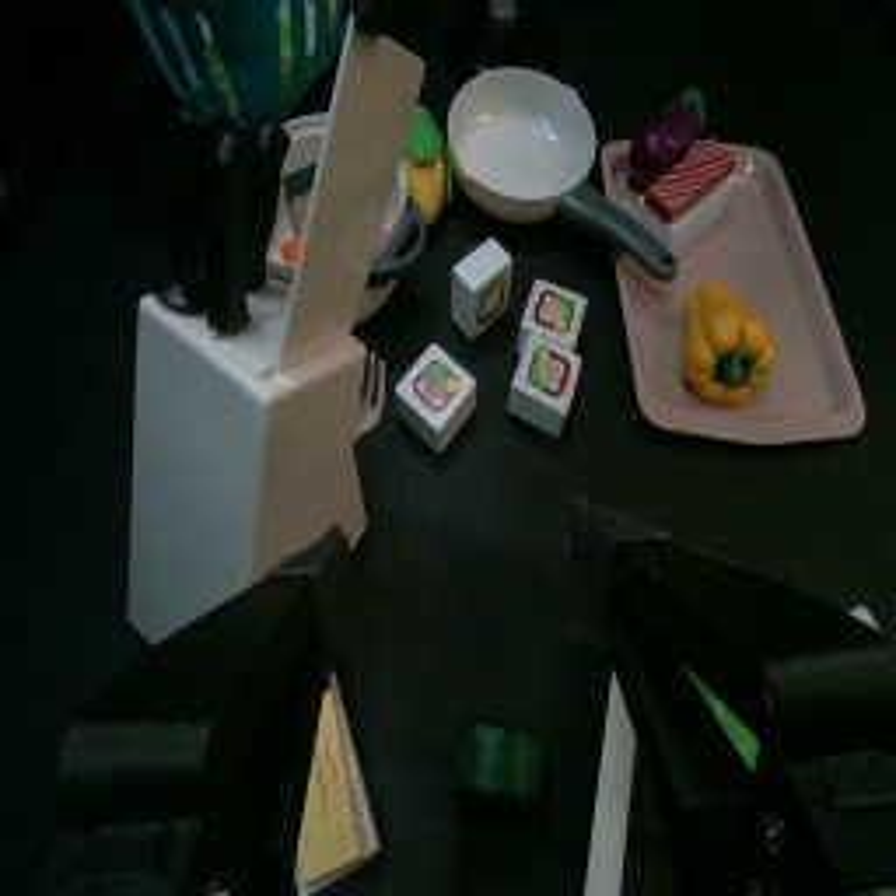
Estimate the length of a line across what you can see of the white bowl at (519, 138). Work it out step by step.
Physical span ≈ 11.6 cm
Edge pixels: (449, 145), (596, 145)
Span in pixels = 596 - 449 = 147 px
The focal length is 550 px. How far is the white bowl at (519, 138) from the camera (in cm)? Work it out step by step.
Distance = focal length · physical span / span in pixels = 550 · 11.6 / 147 = 43.4 cm
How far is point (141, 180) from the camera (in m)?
0.43
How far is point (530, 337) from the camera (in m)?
0.35
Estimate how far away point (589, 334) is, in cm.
38.0
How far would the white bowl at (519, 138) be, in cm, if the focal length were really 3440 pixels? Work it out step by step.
Distance = focal length · physical span / span in pixels = 3440 · 11.6 / 147 = 271.5 cm
